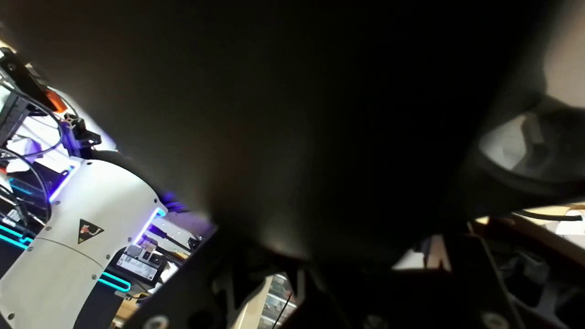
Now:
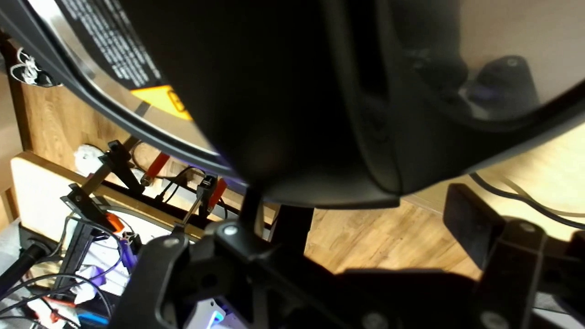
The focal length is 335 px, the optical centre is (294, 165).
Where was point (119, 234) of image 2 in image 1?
[60, 114]
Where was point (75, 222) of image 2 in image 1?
[7, 91]
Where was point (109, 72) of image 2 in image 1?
moved
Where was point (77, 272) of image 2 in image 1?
[9, 142]
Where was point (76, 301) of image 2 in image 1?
[8, 169]
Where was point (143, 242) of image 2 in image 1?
[88, 128]
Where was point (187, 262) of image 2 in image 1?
on the gripper
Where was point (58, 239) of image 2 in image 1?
out of view
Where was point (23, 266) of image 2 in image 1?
out of view
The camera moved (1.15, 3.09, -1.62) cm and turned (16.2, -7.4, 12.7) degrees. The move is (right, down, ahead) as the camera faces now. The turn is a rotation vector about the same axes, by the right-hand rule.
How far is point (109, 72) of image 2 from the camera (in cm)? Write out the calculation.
Match in image 1: it moved, so can't triangulate
Depth ≈ 11.8 cm
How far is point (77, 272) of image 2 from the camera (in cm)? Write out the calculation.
Match in image 1: (9, 142)
Lens distortion: small
Corrected for the turn = (9, 142) rotated by (-16.2, 7.4, -12.7) degrees = (78, 291)
Shift in y = 291 - 272 = 19 px
Pixels from centre = 291 - 165 = 126 px
Depth = (focal length × move down - pixels from centre × move ahead) / shift = (335 × 3.09 - 126 × (-1.62)) / 19 = (1035.15 - (-204.12)) / 19 = 1239.27 / 19 = 65.2 cm
